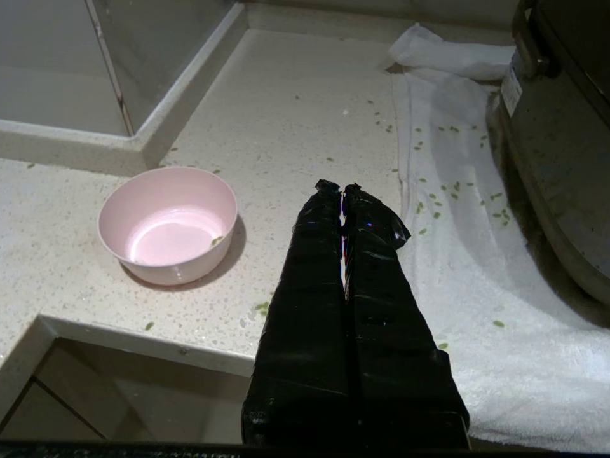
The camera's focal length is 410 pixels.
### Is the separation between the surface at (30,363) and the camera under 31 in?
Yes

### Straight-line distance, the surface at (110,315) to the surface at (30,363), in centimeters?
8.2 cm

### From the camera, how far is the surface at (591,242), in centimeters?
31.8 cm

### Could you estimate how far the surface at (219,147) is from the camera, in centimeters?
50.1 cm

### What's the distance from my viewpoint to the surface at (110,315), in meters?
0.357 m

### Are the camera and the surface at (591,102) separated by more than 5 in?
Yes

